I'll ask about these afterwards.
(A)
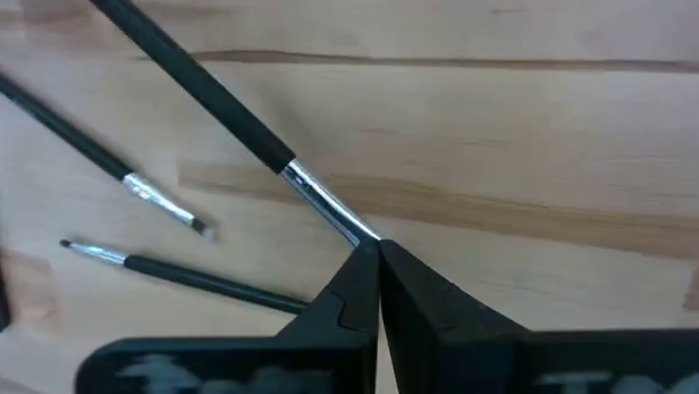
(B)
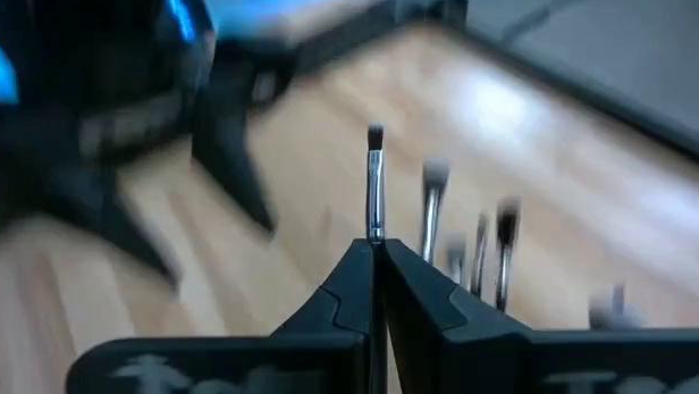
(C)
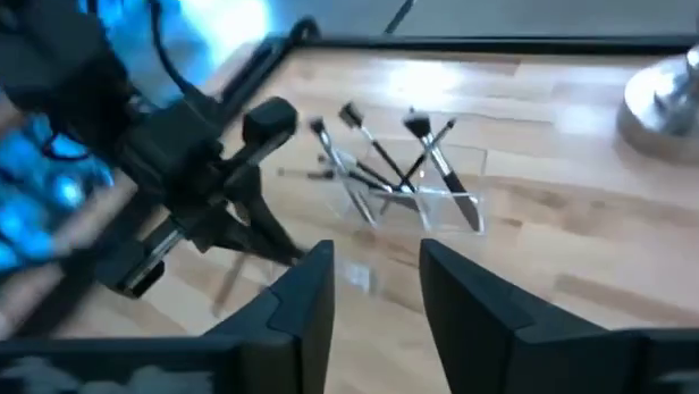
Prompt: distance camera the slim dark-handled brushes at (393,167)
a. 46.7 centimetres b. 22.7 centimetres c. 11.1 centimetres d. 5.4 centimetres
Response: a

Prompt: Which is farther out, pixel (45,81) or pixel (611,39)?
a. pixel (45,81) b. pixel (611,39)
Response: b

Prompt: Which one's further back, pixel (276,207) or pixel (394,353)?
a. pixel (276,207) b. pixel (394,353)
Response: a

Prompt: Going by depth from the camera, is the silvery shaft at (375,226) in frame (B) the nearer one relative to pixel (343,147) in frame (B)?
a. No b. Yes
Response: b

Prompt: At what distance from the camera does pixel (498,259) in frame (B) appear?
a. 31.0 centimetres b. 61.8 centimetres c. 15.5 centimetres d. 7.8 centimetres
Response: a

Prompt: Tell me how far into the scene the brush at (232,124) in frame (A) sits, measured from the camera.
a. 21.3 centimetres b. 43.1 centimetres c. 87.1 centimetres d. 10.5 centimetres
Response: d

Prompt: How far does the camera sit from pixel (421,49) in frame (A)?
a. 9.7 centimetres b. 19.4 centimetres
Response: a

